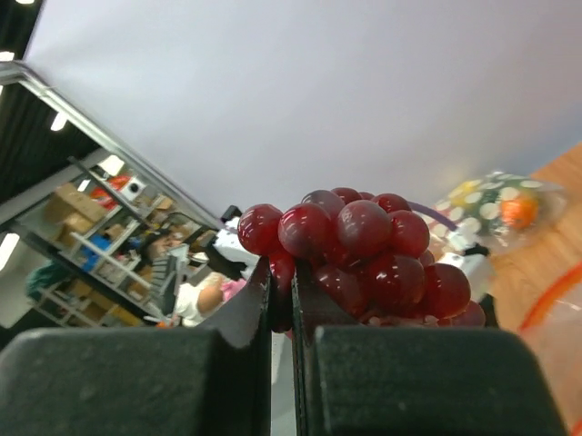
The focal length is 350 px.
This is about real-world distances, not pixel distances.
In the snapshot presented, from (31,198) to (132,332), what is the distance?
4941mm

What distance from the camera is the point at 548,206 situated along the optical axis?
562mm

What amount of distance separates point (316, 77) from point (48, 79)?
614 mm

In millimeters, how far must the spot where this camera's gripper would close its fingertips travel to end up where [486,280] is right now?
226

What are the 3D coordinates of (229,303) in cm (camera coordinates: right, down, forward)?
(-1.5, 2.3, 9.2)

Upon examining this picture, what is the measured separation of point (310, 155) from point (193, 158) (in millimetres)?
282

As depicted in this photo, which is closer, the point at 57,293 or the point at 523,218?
the point at 523,218

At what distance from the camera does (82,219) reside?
4.097 meters

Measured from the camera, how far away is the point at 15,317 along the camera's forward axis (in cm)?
390.5

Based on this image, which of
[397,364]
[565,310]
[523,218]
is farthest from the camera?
[523,218]

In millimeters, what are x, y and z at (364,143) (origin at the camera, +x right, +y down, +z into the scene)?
(167, -157, 763)

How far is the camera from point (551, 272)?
508 millimetres

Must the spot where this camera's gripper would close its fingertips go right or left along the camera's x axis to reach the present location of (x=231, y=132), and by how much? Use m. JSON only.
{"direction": "left", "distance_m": 0.124}

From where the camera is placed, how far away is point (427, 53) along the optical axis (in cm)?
65.6

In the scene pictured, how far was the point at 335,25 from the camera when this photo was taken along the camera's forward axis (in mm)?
655

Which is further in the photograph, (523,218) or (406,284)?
(523,218)

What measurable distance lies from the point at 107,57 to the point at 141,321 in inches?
163.44

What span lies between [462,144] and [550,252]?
288 mm

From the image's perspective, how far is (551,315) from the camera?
1.533 ft

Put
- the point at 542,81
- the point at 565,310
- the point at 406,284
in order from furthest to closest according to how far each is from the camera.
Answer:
the point at 542,81 > the point at 565,310 > the point at 406,284

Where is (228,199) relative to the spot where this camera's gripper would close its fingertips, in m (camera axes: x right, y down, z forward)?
(-0.146, -0.063, 0.741)

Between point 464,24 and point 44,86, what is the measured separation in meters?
0.882

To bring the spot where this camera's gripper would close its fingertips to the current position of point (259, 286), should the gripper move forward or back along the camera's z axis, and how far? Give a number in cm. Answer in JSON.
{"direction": "back", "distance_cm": 4.4}

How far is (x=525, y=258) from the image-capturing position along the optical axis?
561 millimetres

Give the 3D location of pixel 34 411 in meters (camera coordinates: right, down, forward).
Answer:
(-0.022, 0.017, 0.030)

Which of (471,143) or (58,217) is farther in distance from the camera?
(58,217)

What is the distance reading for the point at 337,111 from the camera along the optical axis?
0.736 meters
